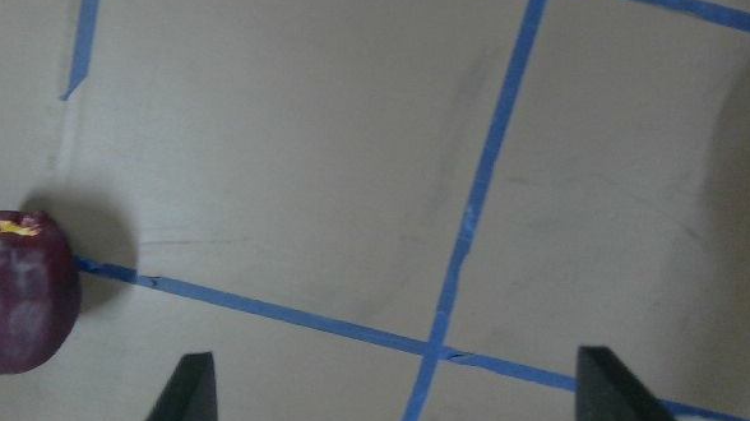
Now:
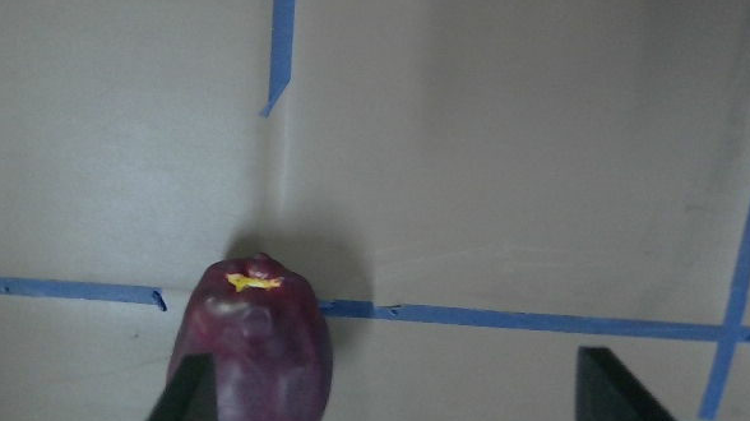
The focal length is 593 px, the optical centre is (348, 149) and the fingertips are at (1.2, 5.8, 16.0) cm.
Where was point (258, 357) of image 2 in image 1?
out of view
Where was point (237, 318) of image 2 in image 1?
out of view
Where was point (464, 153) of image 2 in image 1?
[225, 160]
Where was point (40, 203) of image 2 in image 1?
out of view
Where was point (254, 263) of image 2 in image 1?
[29, 217]
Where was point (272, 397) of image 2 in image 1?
[1, 321]
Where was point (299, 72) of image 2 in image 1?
[95, 71]
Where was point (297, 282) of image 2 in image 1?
[55, 237]
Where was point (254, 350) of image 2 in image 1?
out of view
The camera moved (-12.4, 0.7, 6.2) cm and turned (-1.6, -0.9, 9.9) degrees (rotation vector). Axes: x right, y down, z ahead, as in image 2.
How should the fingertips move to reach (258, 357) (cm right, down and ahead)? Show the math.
Match in image 1: out of view, so can't triangulate
Estimated depth ≈ 26.1 cm
Right of the camera = (x - centre x) · depth / focal length = (258 - 348) · 26.1 / 593 = -4.0 cm
Down from the camera = (y - centre y) · depth / focal length = (357 - 149) · 26.1 / 593 = 9.2 cm
From the fingertips = (right, down, depth) - fingertips = (-4.0, 9.2, 26.1) - (1.2, 5.8, 16.0) = (-5.2, 3.4, 10.1) cm
Between the fingers? no
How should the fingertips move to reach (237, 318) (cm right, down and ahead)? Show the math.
Match in image 1: out of view, so can't triangulate
Estimated depth ≈ 26.0 cm
Right of the camera = (x - centre x) · depth / focal length = (237 - 348) · 26.0 / 593 = -4.9 cm
Down from the camera = (y - centre y) · depth / focal length = (318 - 149) · 26.0 / 593 = 7.4 cm
From the fingertips = (right, down, depth) - fingertips = (-4.9, 7.4, 26.0) - (1.2, 5.8, 16.0) = (-6.1, 1.6, 10.0) cm
Between the fingers? no
